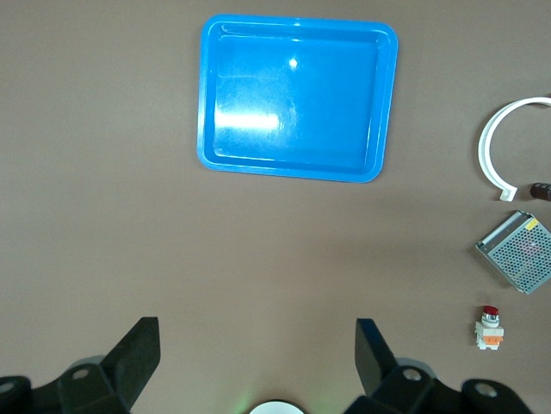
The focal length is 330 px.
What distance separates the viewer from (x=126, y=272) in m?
0.686

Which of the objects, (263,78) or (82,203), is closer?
(263,78)

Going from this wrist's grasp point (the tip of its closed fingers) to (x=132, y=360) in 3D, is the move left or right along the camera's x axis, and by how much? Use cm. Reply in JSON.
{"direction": "left", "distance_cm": 4.4}

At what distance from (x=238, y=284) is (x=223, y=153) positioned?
0.259m

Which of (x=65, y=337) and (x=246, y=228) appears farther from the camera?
(x=65, y=337)

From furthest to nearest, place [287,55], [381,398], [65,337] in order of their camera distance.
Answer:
1. [65,337]
2. [287,55]
3. [381,398]

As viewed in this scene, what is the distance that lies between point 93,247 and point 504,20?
86.3cm

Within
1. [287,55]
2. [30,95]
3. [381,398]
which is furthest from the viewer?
[30,95]

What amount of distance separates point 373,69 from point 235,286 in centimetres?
48.3

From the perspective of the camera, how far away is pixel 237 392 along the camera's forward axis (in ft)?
2.357

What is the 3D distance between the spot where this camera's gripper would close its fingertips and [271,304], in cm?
52.7

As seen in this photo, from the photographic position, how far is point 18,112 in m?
0.642

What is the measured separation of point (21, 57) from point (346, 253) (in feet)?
2.350

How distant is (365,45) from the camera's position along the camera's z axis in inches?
22.67

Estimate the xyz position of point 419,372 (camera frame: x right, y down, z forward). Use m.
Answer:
(0.045, 0.051, 0.105)

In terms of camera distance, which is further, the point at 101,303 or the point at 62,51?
the point at 101,303

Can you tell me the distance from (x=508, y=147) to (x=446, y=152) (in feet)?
0.353

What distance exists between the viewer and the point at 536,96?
571 millimetres

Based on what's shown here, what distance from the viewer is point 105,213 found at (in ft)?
2.186

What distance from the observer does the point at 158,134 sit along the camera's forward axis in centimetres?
63.1

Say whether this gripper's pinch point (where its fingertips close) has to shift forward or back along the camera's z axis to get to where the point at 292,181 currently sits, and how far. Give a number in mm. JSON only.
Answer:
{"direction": "forward", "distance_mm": 464}

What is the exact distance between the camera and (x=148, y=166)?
64.3 centimetres

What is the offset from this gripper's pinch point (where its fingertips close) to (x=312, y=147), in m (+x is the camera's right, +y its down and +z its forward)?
(0.074, -0.178, 0.451)

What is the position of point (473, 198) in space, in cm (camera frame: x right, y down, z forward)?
(36.1, -2.2, 61.0)

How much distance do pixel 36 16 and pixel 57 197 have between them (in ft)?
1.097

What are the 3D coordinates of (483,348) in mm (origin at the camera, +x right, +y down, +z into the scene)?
(409, 275, 659)

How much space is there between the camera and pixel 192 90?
61.2cm
